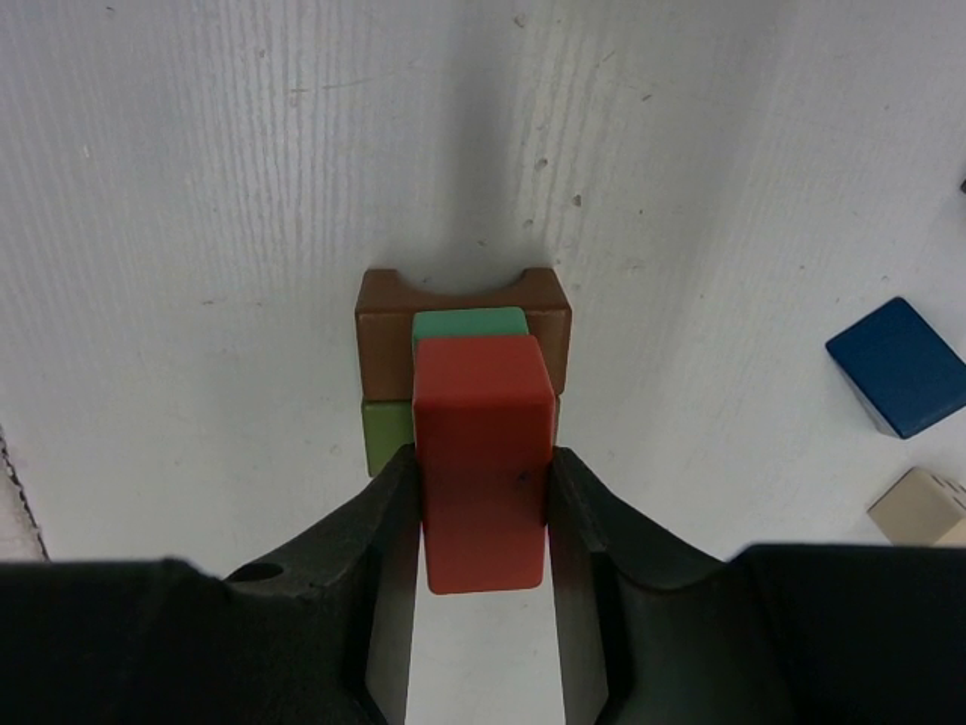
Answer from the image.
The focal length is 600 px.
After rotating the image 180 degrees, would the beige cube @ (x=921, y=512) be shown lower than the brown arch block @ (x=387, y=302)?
no
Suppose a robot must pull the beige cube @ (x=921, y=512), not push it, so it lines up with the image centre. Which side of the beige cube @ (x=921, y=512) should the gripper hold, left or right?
left
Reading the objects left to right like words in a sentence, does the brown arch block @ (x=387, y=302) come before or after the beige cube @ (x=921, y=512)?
before
